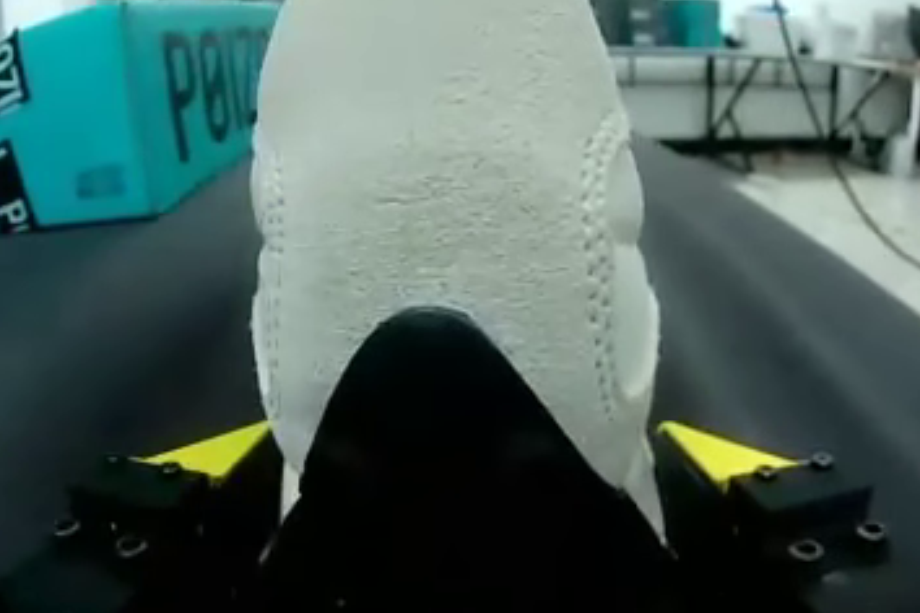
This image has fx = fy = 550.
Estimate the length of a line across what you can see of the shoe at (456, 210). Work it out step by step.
Physical span ≈ 6.5 cm
Endpoints: (256, 213), (643, 209)
Span in pixels = √((643 − 256)² + (213 − 209)²) = 387 px
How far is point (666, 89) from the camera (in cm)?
313.8
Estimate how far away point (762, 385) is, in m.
0.152
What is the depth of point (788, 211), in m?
2.364
